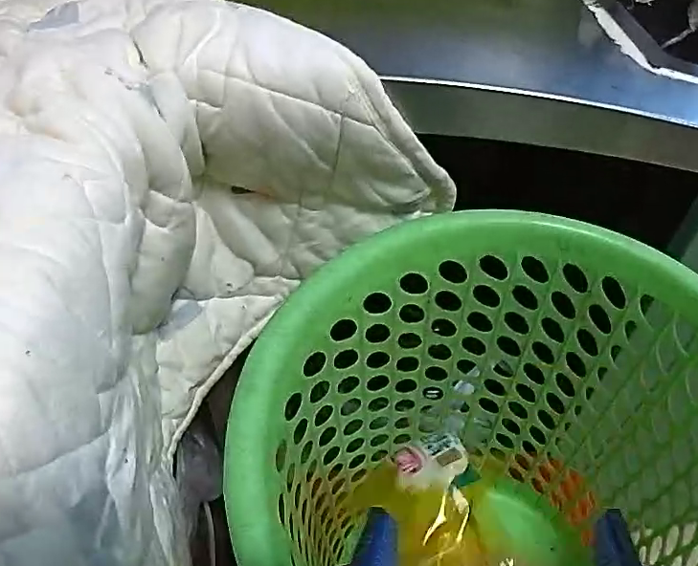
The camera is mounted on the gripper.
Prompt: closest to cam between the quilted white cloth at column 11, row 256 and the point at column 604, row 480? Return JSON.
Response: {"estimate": "quilted white cloth at column 11, row 256"}

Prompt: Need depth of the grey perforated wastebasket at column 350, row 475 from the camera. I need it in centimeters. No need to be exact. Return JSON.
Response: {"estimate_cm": null}

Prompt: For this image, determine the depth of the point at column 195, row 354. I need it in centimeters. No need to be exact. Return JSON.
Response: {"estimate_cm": 36}

